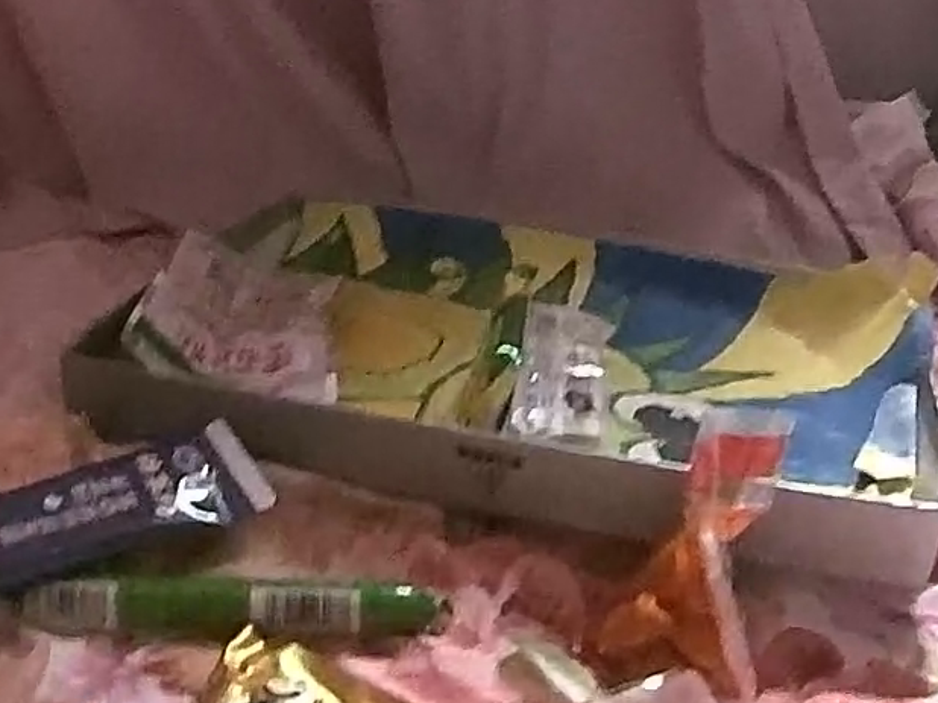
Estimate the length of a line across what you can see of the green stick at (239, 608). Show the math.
Real size ≈ 14.5 cm
Edge pixels: (18, 608), (445, 608)
Size in the image = 445 − 18 = 427 px
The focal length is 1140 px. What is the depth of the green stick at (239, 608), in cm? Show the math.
Depth = focal length × real size / size in the image = 1140 × 14.5 / 427 = 38.7 cm
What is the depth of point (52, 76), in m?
0.633
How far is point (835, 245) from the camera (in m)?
0.692
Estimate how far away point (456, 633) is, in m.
0.381
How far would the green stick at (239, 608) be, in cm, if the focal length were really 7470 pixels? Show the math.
Depth = focal length × real size / size in the image = 7470 × 14.5 / 427 = 253.7 cm
